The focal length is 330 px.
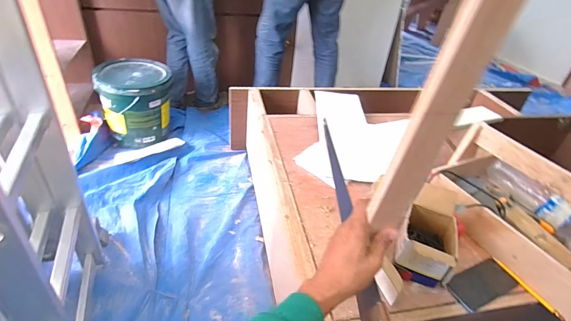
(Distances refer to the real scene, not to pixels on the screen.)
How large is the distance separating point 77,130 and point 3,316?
3.304 ft

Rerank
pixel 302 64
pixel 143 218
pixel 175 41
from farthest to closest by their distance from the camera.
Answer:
pixel 302 64, pixel 175 41, pixel 143 218

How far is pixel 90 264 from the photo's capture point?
933mm

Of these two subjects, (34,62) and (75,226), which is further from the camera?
(75,226)

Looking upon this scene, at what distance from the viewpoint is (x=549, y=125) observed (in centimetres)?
147.2

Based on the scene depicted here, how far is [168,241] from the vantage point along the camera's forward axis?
3.647ft

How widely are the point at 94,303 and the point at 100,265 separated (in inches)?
4.24

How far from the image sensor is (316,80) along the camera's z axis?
171.3 cm

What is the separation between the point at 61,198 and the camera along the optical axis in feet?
2.714

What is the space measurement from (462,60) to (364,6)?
1928 millimetres

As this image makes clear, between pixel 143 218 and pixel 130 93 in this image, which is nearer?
pixel 143 218

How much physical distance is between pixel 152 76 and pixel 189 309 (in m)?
0.953

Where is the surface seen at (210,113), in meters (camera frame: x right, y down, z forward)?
(-0.412, -0.259, 1.798)

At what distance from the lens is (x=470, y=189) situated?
858 millimetres

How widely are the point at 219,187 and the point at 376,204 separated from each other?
0.984 meters

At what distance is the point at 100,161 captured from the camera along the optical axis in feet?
4.611

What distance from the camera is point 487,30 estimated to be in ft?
0.989

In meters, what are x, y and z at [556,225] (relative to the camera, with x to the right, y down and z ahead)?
(0.641, 0.154, 0.773)

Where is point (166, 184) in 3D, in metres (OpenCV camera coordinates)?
(-0.474, 0.097, 1.309)

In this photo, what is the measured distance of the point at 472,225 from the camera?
782 millimetres

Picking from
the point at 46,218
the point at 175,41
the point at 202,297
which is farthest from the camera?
the point at 175,41

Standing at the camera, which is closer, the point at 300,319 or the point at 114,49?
the point at 300,319

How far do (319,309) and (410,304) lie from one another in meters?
0.303
